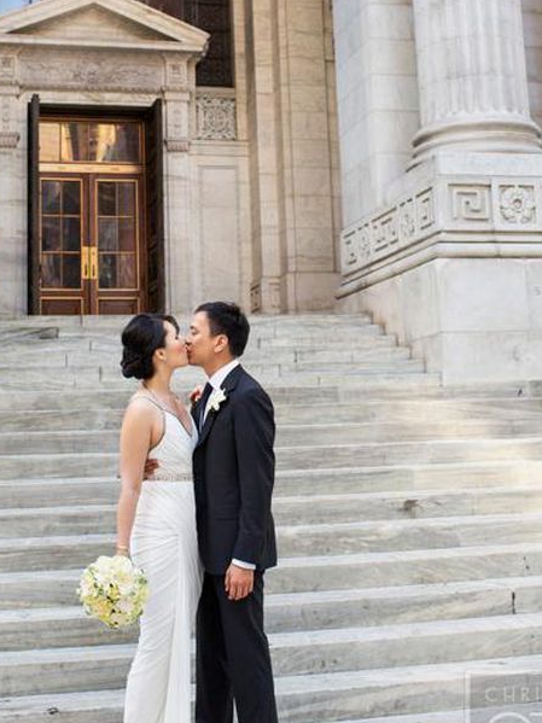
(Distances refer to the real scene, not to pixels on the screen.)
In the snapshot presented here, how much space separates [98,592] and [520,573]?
149 inches

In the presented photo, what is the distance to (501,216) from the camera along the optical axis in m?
11.6

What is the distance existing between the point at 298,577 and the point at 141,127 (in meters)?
13.4

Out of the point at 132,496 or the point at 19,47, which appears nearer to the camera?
the point at 132,496

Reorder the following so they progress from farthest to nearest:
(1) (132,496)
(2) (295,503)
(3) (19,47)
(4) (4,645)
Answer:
1. (3) (19,47)
2. (2) (295,503)
3. (4) (4,645)
4. (1) (132,496)

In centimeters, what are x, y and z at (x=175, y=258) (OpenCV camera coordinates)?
(-155, -166, 1823)

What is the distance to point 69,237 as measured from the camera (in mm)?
18419

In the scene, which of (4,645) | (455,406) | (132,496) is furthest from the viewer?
(455,406)

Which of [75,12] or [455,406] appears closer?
[455,406]

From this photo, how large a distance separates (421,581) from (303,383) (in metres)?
3.93

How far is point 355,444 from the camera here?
879 centimetres

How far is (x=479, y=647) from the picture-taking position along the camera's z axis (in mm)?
6194

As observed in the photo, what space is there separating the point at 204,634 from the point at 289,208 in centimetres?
1405

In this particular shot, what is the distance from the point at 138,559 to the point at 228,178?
593 inches

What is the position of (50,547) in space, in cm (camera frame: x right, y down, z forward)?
(-129, 108, 669)

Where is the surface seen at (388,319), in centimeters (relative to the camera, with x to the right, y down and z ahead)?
(133, -48, 1282)

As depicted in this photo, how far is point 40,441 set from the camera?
836 centimetres

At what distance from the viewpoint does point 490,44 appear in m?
12.5

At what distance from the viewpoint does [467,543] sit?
7501mm

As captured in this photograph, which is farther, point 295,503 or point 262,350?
point 262,350

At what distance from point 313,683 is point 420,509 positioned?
2373 mm

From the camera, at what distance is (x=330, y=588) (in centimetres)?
676

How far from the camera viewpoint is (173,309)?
59.3 feet
